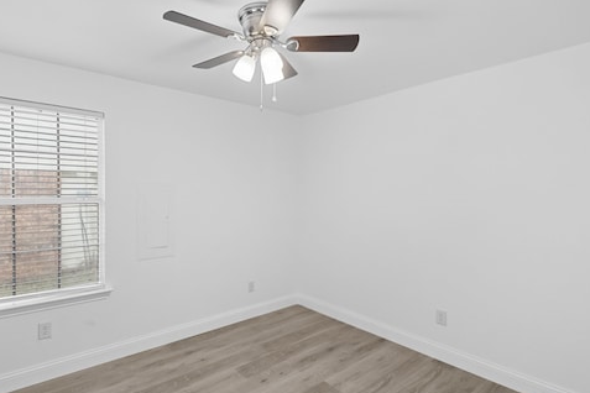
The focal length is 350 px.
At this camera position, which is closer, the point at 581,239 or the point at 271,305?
the point at 581,239

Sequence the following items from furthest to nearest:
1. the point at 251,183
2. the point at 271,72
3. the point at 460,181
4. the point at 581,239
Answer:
1. the point at 251,183
2. the point at 460,181
3. the point at 581,239
4. the point at 271,72

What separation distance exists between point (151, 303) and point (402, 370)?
7.44ft

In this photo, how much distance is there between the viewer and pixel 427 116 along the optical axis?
3.17 metres

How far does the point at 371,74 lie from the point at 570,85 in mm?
1343

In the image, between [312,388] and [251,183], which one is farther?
[251,183]

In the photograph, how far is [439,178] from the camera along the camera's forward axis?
10.2 feet

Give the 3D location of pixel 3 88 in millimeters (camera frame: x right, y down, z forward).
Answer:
(-2097, -778, 2379)

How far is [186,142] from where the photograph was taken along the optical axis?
11.1ft

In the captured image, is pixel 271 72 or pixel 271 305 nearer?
pixel 271 72

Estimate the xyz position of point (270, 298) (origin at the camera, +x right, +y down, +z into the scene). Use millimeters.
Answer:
(-304, 1215, 4152)

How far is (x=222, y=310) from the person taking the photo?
12.2ft

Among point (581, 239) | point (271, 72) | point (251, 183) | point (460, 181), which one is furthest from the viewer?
point (251, 183)

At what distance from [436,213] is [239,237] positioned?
2026mm

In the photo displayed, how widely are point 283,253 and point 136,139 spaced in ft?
7.14

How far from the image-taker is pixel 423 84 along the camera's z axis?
10.5 feet

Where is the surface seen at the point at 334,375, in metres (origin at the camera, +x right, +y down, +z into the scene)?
(0.31, 1.42, 2.80)

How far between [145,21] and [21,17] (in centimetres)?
69

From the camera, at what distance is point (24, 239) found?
2.54 meters

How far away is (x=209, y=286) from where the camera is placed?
360 cm

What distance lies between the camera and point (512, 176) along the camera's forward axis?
268 centimetres

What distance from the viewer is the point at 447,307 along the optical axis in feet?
10.1

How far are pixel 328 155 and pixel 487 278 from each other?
2024mm
